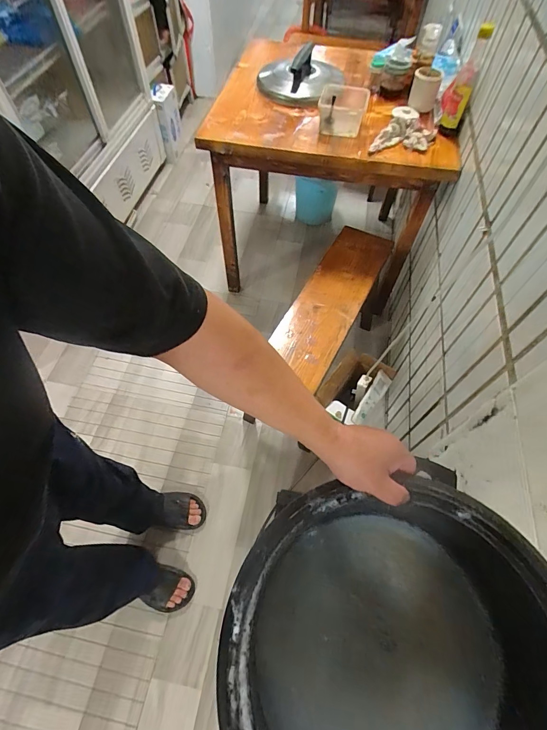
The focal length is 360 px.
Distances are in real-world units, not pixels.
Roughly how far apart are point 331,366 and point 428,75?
1.111 metres

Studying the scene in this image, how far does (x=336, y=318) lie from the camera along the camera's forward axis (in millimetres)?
1091

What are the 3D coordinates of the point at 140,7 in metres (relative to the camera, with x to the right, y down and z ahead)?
(-0.712, -1.914, 1.907)

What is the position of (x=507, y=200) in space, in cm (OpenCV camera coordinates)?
(50.4, -35.4, 76.4)

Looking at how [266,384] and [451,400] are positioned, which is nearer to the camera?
[266,384]

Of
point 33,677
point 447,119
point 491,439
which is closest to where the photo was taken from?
point 491,439

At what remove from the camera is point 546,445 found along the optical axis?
480 millimetres

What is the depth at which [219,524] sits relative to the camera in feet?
3.893

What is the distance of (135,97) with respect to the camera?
5.679ft

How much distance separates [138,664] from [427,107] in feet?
6.402

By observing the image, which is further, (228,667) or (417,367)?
(417,367)

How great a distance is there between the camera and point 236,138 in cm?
105.2

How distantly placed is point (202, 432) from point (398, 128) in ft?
3.930

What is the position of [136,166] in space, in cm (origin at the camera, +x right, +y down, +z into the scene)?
(-72.4, -105.0, 187.7)

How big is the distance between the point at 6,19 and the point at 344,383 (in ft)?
5.011

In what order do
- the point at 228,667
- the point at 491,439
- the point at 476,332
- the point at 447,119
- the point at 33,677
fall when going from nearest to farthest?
the point at 228,667, the point at 491,439, the point at 476,332, the point at 33,677, the point at 447,119

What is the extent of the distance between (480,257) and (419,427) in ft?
1.424

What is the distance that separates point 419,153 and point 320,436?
3.540 feet

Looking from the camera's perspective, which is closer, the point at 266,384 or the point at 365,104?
the point at 266,384

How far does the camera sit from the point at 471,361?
75.7 cm

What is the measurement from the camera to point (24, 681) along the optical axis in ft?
3.101

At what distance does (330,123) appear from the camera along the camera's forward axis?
3.570ft

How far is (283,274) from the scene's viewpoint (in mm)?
1612
